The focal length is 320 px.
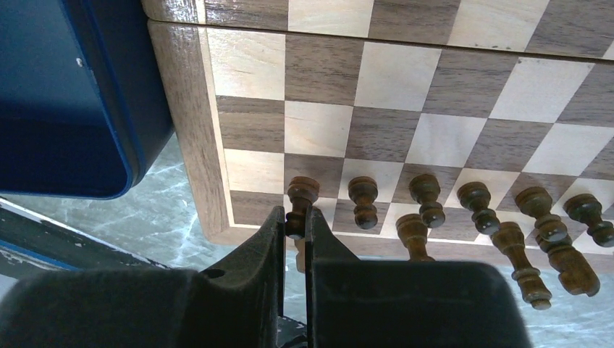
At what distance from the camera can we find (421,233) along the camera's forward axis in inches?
7.11

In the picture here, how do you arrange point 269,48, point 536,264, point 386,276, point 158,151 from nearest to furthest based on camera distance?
point 386,276 < point 269,48 < point 158,151 < point 536,264

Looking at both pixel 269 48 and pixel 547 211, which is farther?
pixel 547 211

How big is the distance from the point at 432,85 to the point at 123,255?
28.0cm

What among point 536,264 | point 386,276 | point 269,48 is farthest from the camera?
point 536,264

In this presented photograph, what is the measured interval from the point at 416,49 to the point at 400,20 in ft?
0.044

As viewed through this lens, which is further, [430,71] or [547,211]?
[547,211]

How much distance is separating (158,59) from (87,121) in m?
0.082

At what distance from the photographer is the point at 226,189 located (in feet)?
0.586

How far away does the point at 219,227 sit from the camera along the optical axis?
20.2 cm

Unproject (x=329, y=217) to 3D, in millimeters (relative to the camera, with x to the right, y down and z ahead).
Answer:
(10, 27, 191)

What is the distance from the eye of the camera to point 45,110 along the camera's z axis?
17.4cm

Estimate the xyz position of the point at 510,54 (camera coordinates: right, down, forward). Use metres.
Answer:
(0.077, -0.046, 0.122)

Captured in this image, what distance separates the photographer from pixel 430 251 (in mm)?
210

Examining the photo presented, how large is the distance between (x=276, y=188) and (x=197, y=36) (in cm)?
8.6

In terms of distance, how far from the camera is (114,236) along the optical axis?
10.06 inches

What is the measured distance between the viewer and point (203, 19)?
0.387 ft

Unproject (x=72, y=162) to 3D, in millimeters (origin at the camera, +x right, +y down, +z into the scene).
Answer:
(-118, -5, 153)

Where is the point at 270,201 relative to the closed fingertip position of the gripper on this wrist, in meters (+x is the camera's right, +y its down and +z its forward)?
(-0.019, -0.002, 0.034)

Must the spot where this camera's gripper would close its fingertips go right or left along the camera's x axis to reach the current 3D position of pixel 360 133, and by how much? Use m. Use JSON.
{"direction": "right", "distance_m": 0.029}

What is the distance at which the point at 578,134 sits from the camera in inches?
5.69

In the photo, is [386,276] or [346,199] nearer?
[386,276]

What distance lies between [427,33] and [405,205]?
96mm

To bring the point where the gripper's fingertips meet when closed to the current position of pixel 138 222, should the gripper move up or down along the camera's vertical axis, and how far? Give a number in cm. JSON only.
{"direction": "down", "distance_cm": 2.0}

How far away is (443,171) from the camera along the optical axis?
0.163 meters

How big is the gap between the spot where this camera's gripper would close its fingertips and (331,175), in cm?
3.0

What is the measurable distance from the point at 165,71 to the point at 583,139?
0.193 metres
